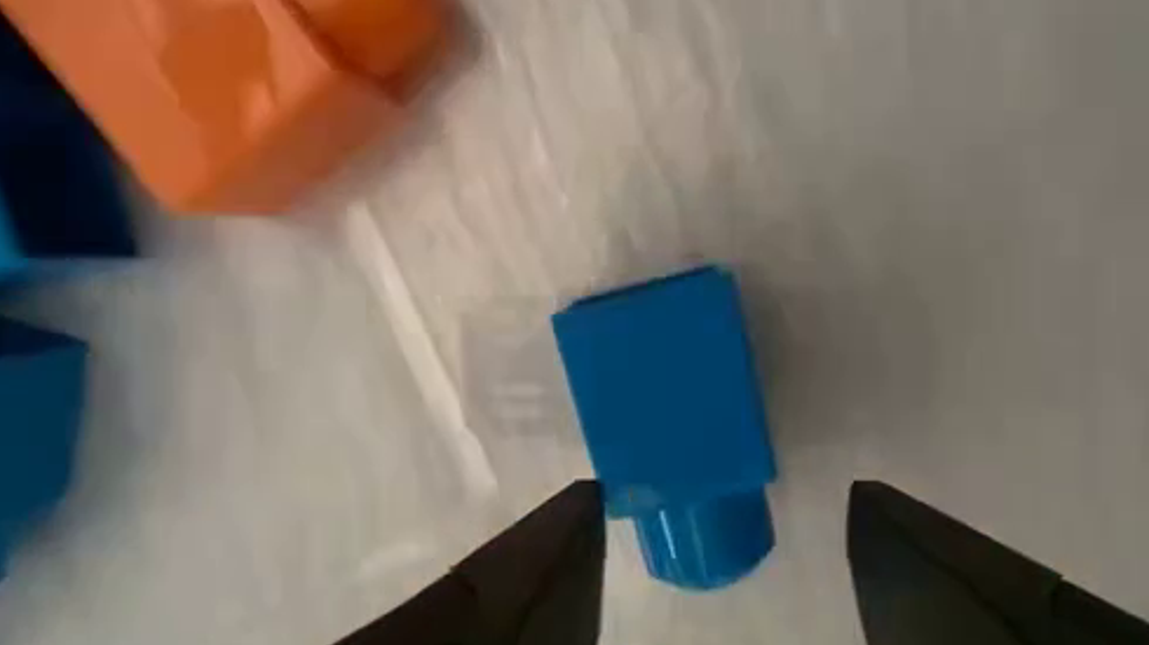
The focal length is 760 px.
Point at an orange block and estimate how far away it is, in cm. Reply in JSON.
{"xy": [240, 64], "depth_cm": 12.3}
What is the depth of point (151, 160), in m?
0.127
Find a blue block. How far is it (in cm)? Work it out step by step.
Position in the image: (653, 341)
Opposite edges: (639, 284), (719, 586)
Size in pixels = √((719 - 639)² + (586 - 284)²) = 312 px
Physical size ≈ 5.8 cm
Distance from the camera = focal length · physical size / size in pixels = 760 · 5.8 / 312 = 14.1 cm
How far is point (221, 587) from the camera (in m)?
0.178
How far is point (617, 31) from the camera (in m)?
0.150
